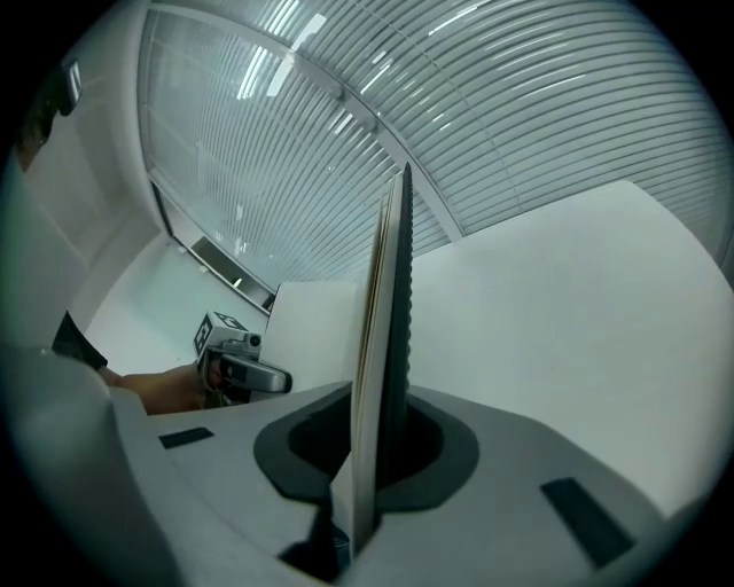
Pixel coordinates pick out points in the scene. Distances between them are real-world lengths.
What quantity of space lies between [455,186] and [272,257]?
2.948 feet

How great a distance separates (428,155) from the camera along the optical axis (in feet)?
1.098

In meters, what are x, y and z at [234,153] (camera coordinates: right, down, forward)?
(-0.530, -0.556, 0.472)

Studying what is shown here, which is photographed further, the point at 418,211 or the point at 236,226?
the point at 236,226

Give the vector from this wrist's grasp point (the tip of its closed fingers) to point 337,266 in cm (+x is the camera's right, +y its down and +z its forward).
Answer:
(-12.1, -16.4, 62.2)

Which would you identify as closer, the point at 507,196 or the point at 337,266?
the point at 507,196

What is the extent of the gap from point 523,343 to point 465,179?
0.381 meters

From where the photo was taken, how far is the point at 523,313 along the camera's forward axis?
0.637ft

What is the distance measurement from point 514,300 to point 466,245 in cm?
20.1

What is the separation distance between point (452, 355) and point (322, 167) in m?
0.578

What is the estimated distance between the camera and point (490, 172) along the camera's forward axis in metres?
0.307

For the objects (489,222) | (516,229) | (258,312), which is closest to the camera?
(516,229)

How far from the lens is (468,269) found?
0.324 metres

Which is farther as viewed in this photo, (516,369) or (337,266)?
(337,266)

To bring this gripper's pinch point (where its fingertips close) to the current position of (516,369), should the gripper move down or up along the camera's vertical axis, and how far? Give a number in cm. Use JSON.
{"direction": "down", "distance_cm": 4.2}

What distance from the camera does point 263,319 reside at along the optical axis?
7.156 feet

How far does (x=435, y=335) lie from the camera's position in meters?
0.295

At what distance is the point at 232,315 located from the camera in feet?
6.273

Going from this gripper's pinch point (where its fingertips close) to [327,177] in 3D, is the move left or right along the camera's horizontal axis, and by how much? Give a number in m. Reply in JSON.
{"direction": "left", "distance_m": 0.115}

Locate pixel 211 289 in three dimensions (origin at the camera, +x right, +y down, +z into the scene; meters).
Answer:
(-2.005, -0.039, 1.782)

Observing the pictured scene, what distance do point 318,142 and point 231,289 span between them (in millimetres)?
2293

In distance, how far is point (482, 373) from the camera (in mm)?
195

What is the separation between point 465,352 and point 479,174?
398 mm

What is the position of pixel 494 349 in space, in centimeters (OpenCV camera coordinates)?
(17.5, 7.8, 20.0)

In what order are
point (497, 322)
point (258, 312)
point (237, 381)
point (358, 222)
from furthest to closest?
point (258, 312) → point (358, 222) → point (497, 322) → point (237, 381)

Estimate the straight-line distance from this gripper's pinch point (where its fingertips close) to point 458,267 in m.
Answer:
0.336

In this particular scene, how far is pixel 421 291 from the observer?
15.58 inches
